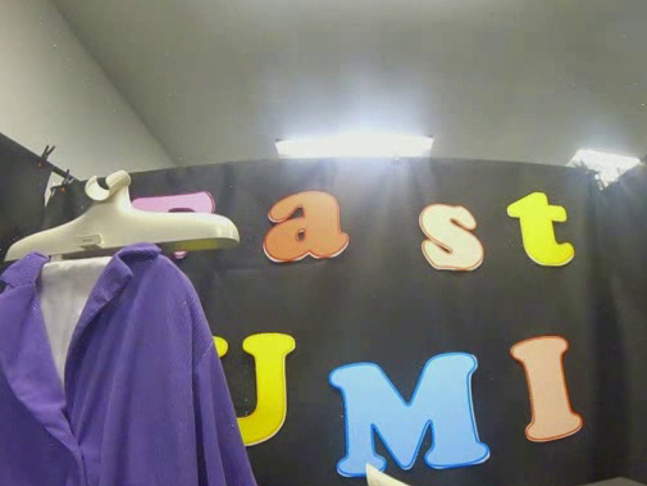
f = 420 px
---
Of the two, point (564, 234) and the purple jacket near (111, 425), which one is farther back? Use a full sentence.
Comparing point (564, 234) with the purple jacket near (111, 425), the object at greater depth is point (564, 234).
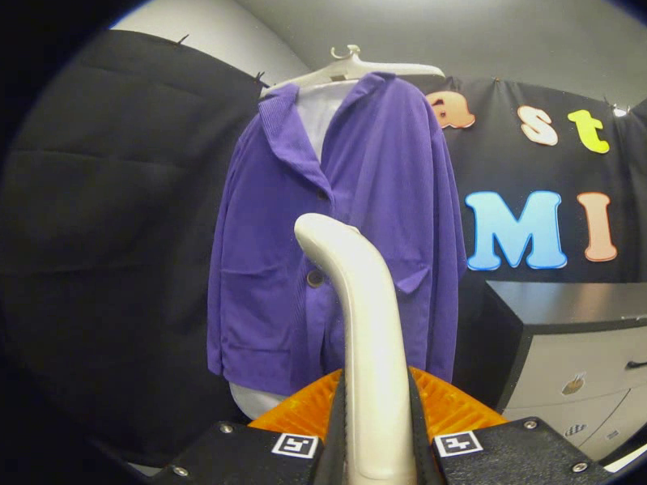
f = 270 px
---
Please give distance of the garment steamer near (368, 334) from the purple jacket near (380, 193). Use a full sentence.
The distance separating the garment steamer near (368, 334) and the purple jacket near (380, 193) is roughly 25.4 cm.
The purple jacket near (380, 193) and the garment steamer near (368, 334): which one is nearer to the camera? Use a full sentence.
Depth-wise, of the purple jacket near (380, 193) and the garment steamer near (368, 334), the nearer is the garment steamer.
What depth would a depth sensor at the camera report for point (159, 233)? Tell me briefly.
The camera sees point (159, 233) at a depth of 78.7 cm.
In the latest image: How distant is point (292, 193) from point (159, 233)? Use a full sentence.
The real-world distance between point (159, 233) and point (292, 193) is approximately 67.0 cm.
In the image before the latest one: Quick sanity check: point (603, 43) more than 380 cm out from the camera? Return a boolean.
False
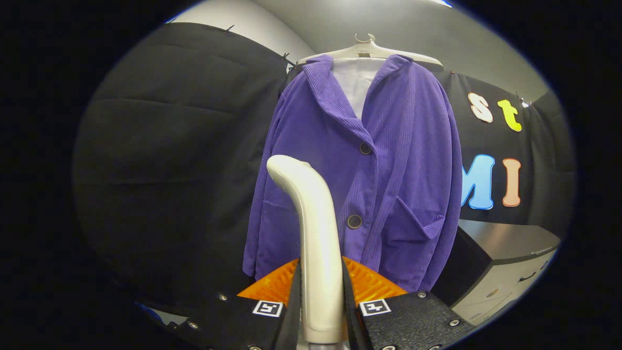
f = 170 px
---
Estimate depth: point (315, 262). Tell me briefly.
Measured from the camera, point (315, 262) is 10.6 cm away.
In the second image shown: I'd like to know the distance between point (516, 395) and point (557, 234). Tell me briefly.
The 3D distance between point (516, 395) and point (557, 234) comes to 72.2 cm.
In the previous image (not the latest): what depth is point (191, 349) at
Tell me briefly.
The picture puts point (191, 349) at a depth of 85.2 cm.
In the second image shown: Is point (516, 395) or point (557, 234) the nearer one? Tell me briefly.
Depth-wise, of point (516, 395) and point (557, 234), the nearer is point (516, 395).
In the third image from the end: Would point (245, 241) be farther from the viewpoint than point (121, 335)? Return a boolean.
True
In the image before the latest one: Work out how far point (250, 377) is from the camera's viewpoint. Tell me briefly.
The depth of point (250, 377) is 38.9 cm.
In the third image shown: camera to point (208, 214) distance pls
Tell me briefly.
Point (208, 214) sits 73.1 cm from the camera.
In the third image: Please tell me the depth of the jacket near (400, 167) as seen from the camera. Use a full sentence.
Relative to the camera, the jacket near (400, 167) sits at a depth of 21.9 cm.
